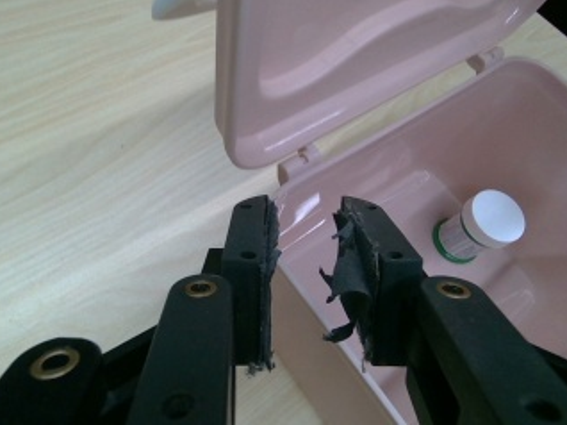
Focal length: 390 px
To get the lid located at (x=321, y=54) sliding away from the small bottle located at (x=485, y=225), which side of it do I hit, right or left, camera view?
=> right
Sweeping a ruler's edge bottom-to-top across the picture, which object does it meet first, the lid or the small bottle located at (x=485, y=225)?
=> the small bottle
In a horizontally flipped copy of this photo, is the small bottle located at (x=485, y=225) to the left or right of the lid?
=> left
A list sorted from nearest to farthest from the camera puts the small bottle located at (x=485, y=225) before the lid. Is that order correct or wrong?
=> wrong
